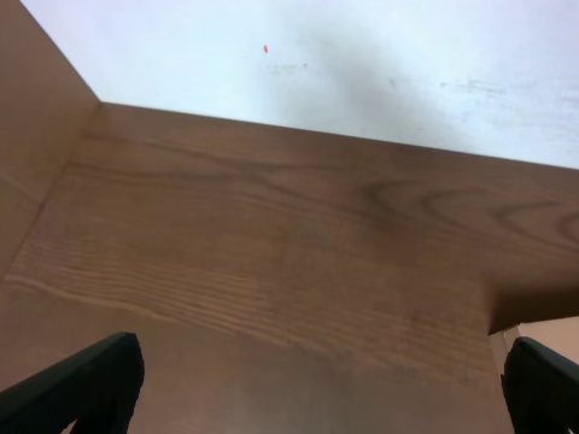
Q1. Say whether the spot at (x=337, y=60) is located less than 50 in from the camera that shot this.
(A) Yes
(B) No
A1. (A) Yes

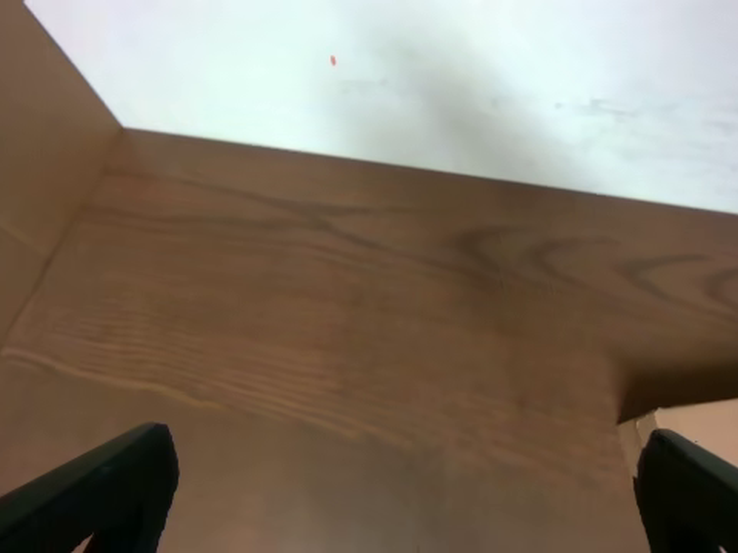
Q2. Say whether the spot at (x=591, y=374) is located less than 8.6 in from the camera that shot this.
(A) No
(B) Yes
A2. (A) No

